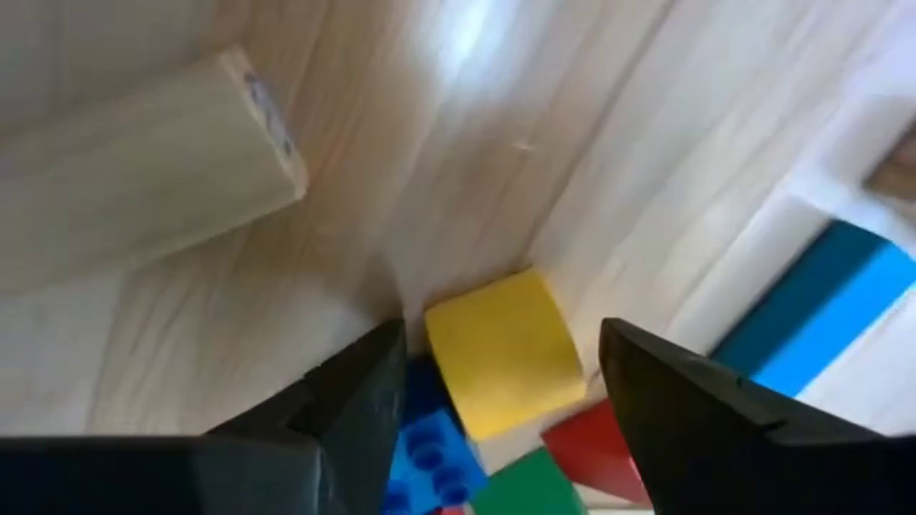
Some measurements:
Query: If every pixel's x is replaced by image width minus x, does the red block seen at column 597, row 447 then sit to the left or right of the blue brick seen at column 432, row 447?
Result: left
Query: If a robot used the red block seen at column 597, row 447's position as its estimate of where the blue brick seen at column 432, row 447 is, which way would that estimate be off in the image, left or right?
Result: right
